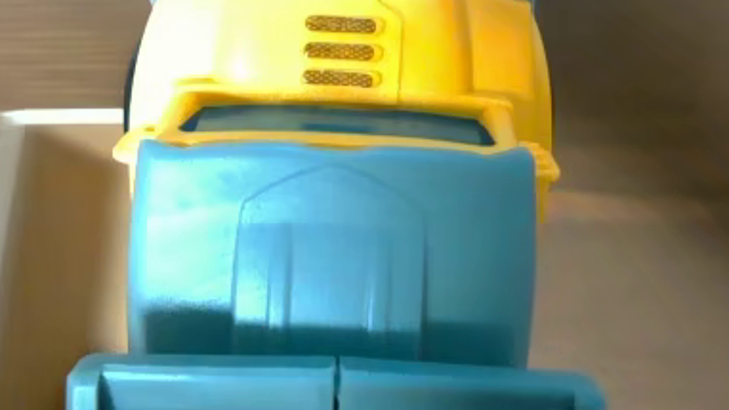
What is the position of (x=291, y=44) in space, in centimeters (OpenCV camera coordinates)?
(-0.9, -2.0, 7.6)

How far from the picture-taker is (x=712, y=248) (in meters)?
0.330

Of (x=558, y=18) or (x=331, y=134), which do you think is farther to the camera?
(x=558, y=18)

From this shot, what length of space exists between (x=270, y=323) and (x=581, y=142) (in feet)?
1.026

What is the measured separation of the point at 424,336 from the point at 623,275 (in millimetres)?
294

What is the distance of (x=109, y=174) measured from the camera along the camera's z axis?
0.360 m

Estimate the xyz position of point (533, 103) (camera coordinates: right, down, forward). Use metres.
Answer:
(0.021, -0.013, 0.080)

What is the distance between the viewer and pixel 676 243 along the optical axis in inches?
13.08

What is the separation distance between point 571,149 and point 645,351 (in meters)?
0.111

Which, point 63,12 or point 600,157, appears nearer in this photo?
point 600,157

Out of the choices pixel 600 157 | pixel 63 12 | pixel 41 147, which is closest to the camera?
pixel 41 147

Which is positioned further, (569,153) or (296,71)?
(569,153)

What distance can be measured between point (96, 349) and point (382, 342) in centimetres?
33.5

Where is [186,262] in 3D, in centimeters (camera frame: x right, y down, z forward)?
(-1.9, 0.6, 6.6)

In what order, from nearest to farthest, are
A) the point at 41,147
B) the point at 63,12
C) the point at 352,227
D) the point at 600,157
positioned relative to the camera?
the point at 352,227
the point at 41,147
the point at 600,157
the point at 63,12

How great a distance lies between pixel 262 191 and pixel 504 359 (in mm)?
32

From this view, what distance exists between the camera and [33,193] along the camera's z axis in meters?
0.292

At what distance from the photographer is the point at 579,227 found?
339mm

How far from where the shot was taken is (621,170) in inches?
13.46

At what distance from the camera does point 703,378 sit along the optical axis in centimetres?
31.9

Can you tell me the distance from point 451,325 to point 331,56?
0.114 ft

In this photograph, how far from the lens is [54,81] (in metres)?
0.389

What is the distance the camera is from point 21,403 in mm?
293
